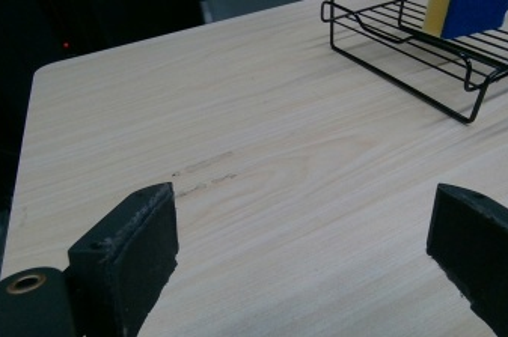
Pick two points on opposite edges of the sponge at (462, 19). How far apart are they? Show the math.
Actual size ≈ 7.3 cm
Endpoints: (425, 19), (504, 19)
Apparent size = 504 − 425 = 79 px
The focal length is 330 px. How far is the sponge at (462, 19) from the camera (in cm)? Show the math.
Distance from the camera = focal length × actual size ÷ apparent size = 330 × 7.3 ÷ 79 = 30.5 cm
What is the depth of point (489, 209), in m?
0.08
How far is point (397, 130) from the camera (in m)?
0.28
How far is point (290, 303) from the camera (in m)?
0.18
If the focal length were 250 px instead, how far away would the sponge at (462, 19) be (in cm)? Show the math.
Distance from the camera = focal length × actual size ÷ apparent size = 250 × 7.3 ÷ 79 = 23.1 cm
